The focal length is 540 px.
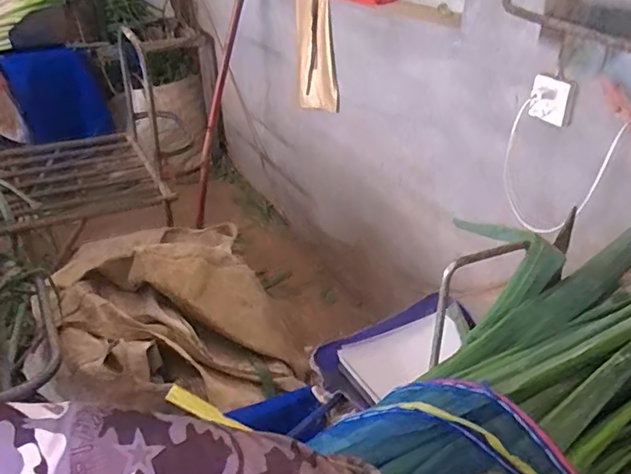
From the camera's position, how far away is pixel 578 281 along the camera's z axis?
55.0 cm

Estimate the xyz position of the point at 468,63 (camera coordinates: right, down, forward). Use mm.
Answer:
(367, -417, 1292)

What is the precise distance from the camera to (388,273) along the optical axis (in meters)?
2.08

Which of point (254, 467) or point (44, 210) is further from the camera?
point (44, 210)

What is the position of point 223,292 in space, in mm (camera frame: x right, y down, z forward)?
(-320, 194, 1877)

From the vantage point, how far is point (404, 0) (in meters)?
1.66

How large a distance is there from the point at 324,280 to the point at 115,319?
99.4 cm

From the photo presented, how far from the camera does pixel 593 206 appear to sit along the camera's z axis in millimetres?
1063

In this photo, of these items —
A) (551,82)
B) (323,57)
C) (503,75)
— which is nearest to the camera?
(551,82)

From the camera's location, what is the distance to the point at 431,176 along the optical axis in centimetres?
169.9

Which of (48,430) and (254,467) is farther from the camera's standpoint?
(254,467)

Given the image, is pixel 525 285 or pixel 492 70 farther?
pixel 492 70

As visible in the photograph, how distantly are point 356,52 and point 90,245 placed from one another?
4.607 ft

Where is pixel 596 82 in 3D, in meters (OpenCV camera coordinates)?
(0.529, -0.291, 1.014)

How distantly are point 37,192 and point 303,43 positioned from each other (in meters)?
1.53

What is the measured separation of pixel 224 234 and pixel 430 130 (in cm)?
113.3

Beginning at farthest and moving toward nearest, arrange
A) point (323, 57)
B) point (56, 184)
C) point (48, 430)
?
point (56, 184)
point (323, 57)
point (48, 430)

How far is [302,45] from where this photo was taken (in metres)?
2.04

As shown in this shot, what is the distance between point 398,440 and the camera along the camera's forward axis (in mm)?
429

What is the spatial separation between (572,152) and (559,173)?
0.06 metres

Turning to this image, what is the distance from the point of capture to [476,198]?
1.53 meters

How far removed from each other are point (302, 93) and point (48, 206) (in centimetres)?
133.4

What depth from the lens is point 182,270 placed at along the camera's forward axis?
1.83 m
